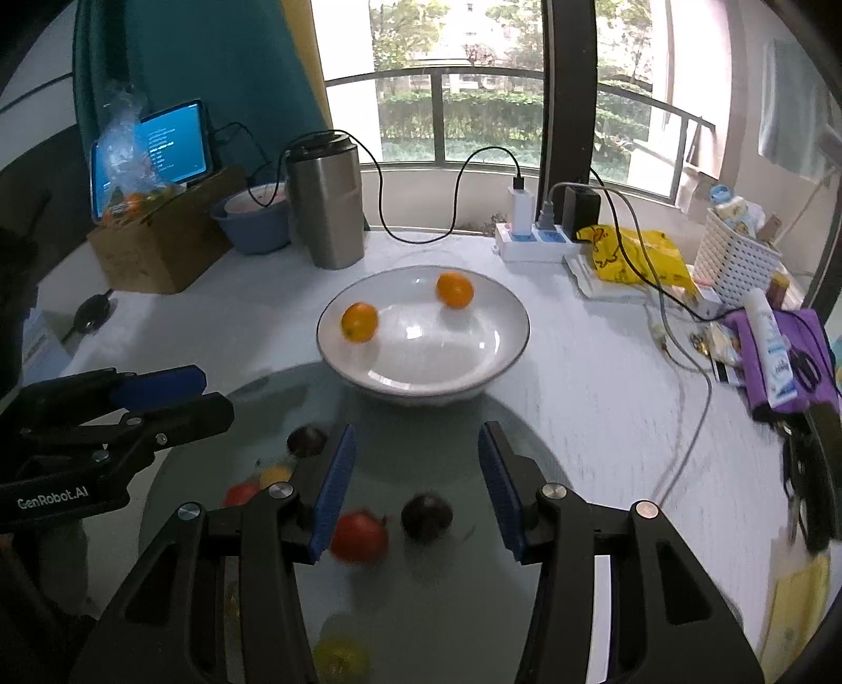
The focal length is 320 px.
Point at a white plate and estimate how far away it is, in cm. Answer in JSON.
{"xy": [428, 352], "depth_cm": 27.2}
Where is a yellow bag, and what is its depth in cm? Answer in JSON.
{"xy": [609, 262], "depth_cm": 30.4}
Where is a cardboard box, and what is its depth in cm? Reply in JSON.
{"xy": [159, 250], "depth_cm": 32.9}
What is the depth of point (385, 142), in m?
1.722
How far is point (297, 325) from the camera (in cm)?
32.1
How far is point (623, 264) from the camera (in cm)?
28.7
